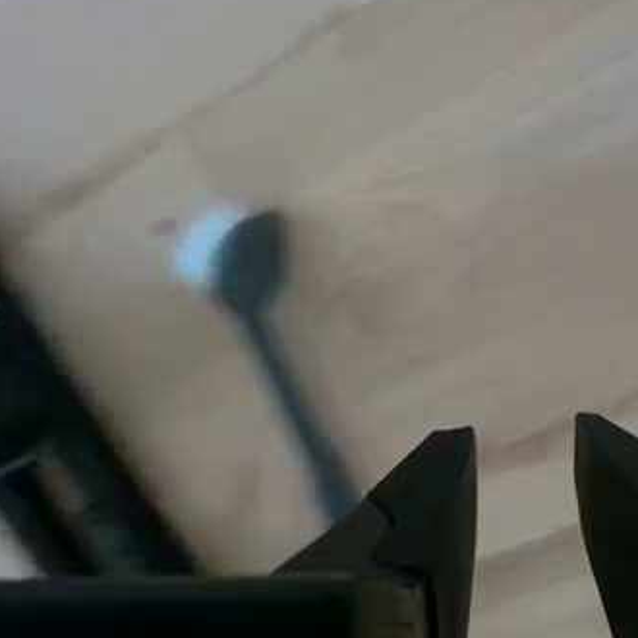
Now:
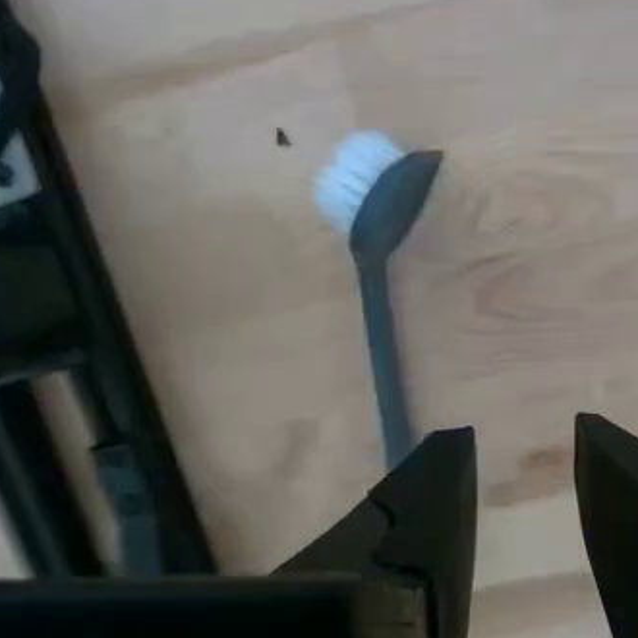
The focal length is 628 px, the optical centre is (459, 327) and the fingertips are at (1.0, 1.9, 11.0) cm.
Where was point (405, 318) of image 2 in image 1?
[300, 353]
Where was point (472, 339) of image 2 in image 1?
[362, 358]
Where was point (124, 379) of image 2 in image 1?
[94, 455]
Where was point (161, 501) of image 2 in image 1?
[151, 546]
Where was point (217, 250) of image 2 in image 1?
[138, 328]
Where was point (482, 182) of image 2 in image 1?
[328, 219]
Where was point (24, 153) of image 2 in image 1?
out of view
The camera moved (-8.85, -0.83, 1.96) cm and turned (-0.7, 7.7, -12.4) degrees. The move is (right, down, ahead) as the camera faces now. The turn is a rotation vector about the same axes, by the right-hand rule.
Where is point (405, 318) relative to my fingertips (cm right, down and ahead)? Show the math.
Match in image 1: (300, 353)
Lens distortion: small
Corrected for the turn = (300, 353) rotated by (0.7, -7.7, 12.4) degrees = (206, 301)
Disparity in x = 206 - 405 = -199 px
Pixels from centre = 206 - 459 = -253 px
Depth = (focal length * move right - pixels from centre * move ahead) / disparity = (628 * (-8.85) - (-253) * 1.96) / (-199) = (-5557.8 - (-495.88)) / (-199) = -5061.92 / (-199) = 25.4 cm
Right of the camera = (x - centre x) * depth / focal length = (405 - 459) * 25.4 / 628 = -2.2 cm
Down from the camera = (y - centre y) * depth / focal length = (318 - 327) * 25.4 / 628 = -0.4 cm
Offset = (right, down, depth) - fingertips = (-2.2, -0.4, 25.4) - (1.0, 1.9, 11.0) = (-3.2, -2.3, 14.4) cm
Would closing now pinch that exact spot? no
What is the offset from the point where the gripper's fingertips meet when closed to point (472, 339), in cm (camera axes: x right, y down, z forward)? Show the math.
Match in image 1: (362, 358)
Lens distortion: small
Corrected for the turn = (362, 358) rotated by (0.7, -7.7, 12.4) degrees = (270, 320)
Disparity in x = 270 - 472 = -202 px
Pixels from centre = 270 - 459 = -189 px
Depth = (focal length * move right - pixels from centre * move ahead) / disparity = (628 * (-8.85) - (-189) * 1.96) / (-202) = (-5557.8 - (-370.44)) / (-202) = -5187.36 / (-202) = 25.7 cm
Right of the camera = (x - centre x) * depth / focal length = (472 - 459) * 25.7 / 628 = 0.5 cm
Down from the camera = (y - centre y) * depth / focal length = (339 - 327) * 25.7 / 628 = 0.5 cm
Offset = (right, down, depth) - fingertips = (0.5, 0.5, 25.7) - (1.0, 1.9, 11.0) = (-0.5, -1.4, 14.7) cm
Would closing now pinch that exact spot? no
